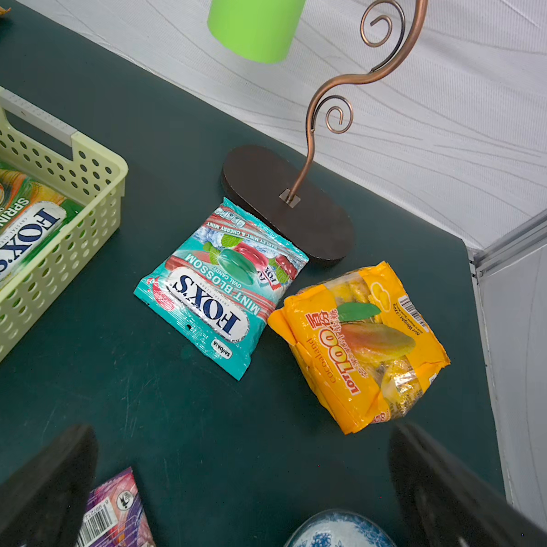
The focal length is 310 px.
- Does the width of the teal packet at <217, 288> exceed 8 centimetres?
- yes
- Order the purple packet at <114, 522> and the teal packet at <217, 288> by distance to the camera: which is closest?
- the purple packet
